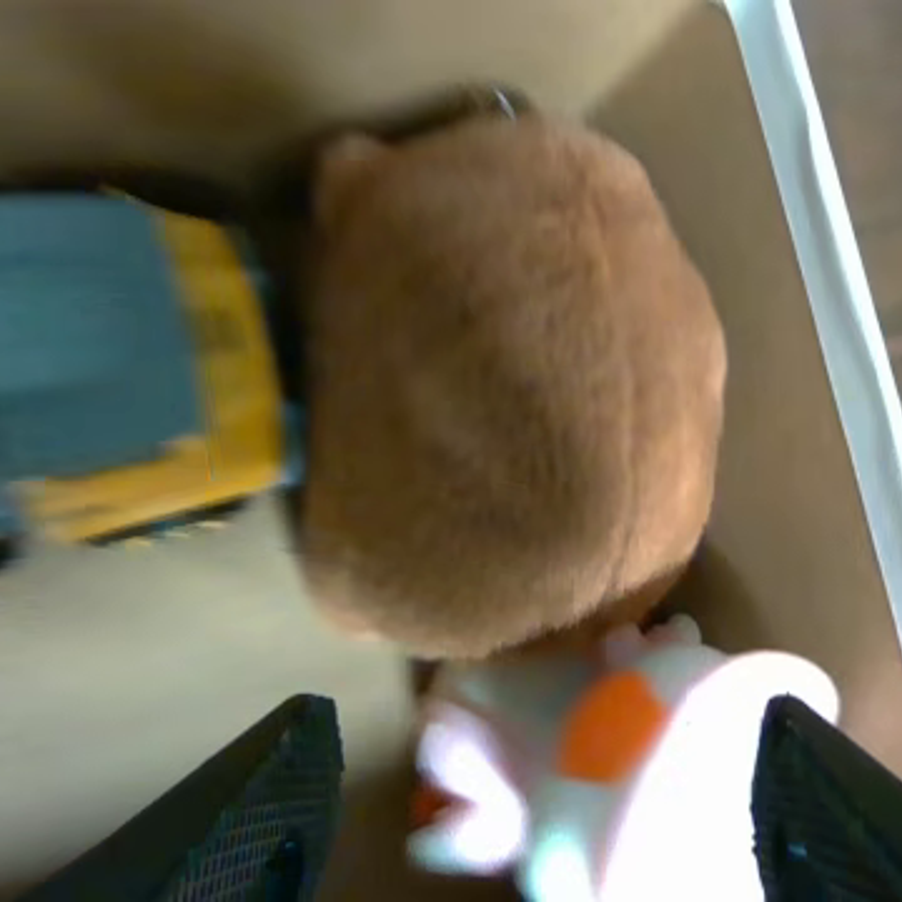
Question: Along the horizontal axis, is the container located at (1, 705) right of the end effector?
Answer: nope

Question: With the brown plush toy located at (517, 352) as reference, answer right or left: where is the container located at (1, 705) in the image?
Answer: left

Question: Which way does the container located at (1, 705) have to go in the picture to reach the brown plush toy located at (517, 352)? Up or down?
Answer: up

